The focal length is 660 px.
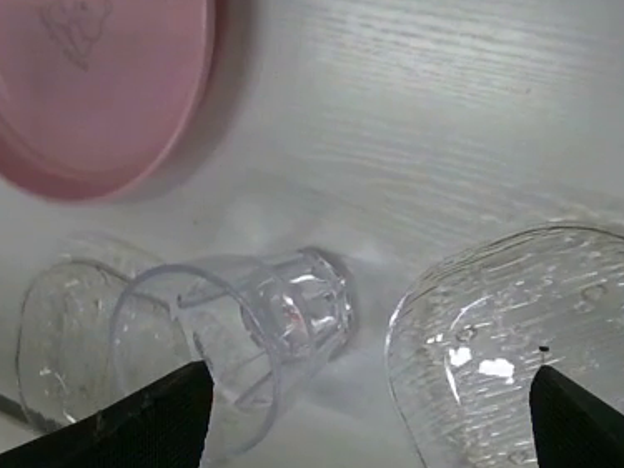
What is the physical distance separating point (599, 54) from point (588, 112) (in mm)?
23

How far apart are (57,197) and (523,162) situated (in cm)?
25.1

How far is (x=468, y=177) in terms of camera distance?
0.287 metres

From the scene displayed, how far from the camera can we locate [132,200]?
1.253 feet

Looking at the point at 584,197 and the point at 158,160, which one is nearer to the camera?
the point at 584,197

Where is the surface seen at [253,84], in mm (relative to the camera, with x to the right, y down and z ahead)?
(-27, -72, 331)

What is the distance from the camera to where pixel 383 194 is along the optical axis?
1.011 feet

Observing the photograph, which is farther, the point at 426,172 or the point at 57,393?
the point at 57,393

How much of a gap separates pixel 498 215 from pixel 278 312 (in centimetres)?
12.9

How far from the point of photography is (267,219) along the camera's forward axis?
0.342 metres

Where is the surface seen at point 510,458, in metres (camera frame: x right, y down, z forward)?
(0.096, 0.109, 0.300)

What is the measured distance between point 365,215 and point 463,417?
0.109 meters

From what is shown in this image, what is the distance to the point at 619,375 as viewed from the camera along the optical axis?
26.9 centimetres

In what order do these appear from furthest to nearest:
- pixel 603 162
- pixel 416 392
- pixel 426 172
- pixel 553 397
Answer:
pixel 416 392 → pixel 426 172 → pixel 603 162 → pixel 553 397

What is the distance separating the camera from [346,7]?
0.301m

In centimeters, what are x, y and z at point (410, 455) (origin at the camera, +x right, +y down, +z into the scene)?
(5.0, 11.4, 32.6)

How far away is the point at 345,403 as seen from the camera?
0.339 m

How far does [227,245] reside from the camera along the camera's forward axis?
356mm

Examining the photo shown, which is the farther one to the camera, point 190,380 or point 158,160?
point 158,160

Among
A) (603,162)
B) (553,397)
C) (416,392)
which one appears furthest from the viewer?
(416,392)

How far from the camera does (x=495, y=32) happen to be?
27.2cm

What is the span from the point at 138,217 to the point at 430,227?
0.171 metres

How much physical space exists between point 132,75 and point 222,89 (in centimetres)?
5.4
